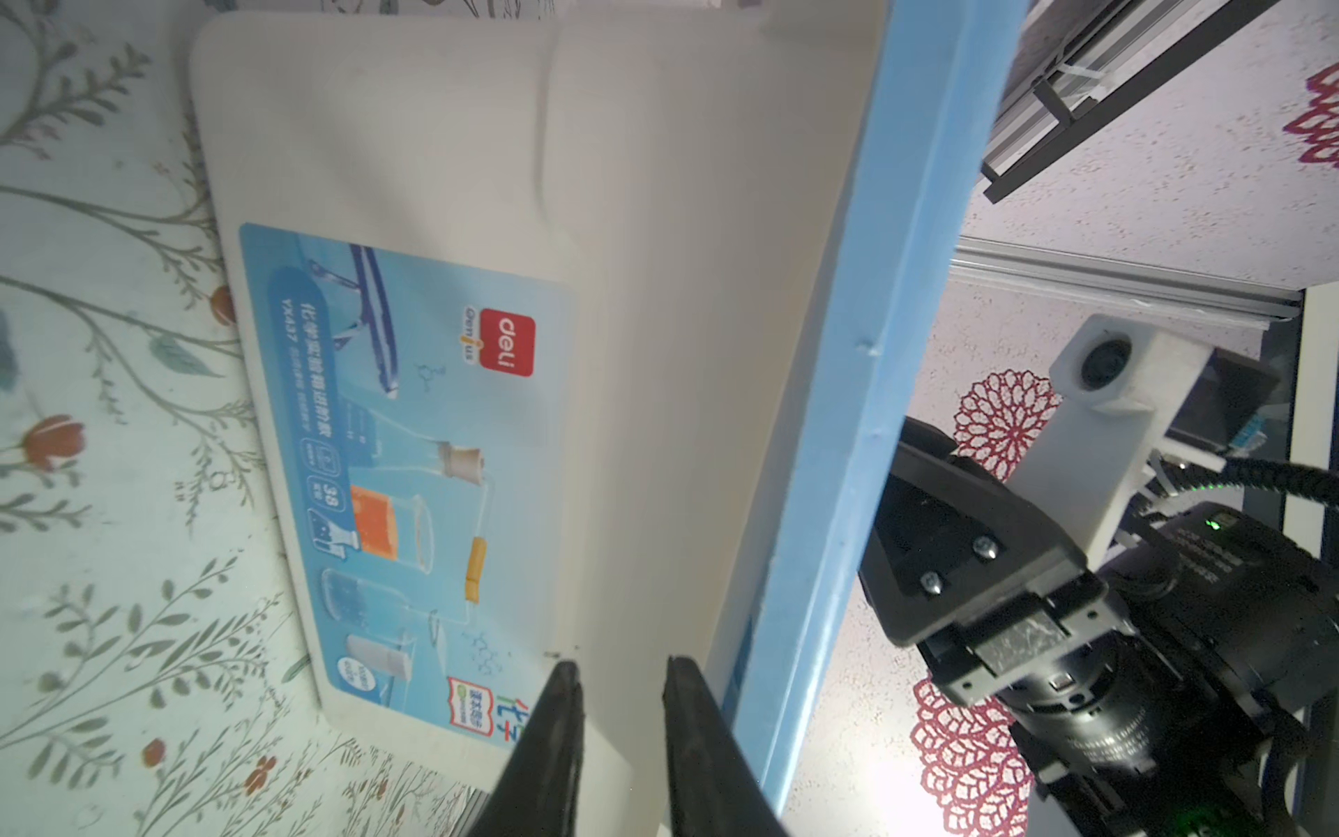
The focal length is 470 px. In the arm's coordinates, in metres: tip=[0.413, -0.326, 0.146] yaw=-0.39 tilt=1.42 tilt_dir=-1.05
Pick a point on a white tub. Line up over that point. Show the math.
White tub: pixel (653, 290)
Going straight down, the gripper lands at: (626, 684)
Gap right in the picture ≈ 0.076 m
Gap up in the picture ≈ 0.020 m
Picture right, in the arm's axes = (cos(yaw), sin(yaw)) = (cos(-0.39), sin(-0.39)) = (0.925, -0.380)
Picture up, in the arm's axes = (-sin(yaw), cos(yaw)) = (0.380, 0.925)
Move = gap right × picture right + gap up × picture up = 0.076 × (0.925, -0.380) + 0.020 × (0.380, 0.925) = (0.078, -0.010) m
Goal = tip + move = (0.413, -0.326) + (0.078, -0.010) = (0.491, -0.336) m
Distance to move = √(0.078² + (-0.010)²) = 0.079 m
Lined up before the move (within 0.02 m)? 0.079 ≥ 0.02, so no
